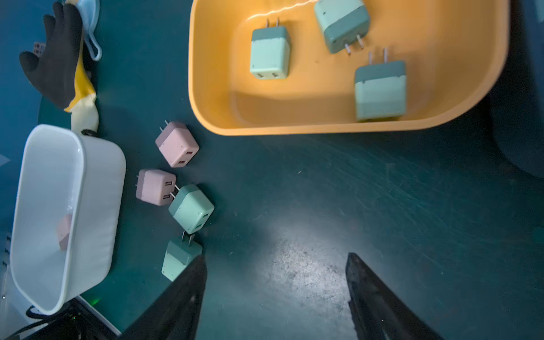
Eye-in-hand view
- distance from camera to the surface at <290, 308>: 22.0cm
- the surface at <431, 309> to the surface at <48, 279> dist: 53.2cm
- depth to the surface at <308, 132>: 15.3cm
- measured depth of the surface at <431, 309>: 17.6cm
